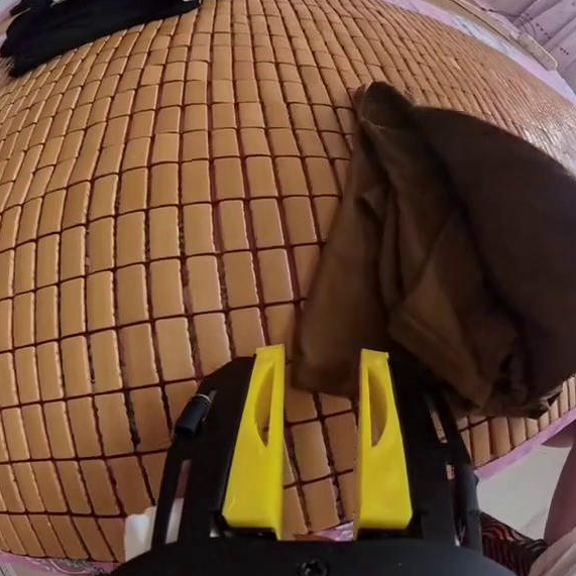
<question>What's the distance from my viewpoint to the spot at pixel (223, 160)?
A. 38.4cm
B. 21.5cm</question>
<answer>B</answer>
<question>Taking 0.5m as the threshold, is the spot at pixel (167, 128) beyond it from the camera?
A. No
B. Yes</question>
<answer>A</answer>
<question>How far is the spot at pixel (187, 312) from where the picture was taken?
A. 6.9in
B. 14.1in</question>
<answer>A</answer>
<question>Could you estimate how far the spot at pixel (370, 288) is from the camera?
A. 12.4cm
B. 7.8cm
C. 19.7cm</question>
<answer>C</answer>
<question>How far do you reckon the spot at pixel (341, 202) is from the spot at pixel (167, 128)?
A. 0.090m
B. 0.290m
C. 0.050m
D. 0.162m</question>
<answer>D</answer>
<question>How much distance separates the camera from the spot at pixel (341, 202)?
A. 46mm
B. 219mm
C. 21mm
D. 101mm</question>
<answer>B</answer>
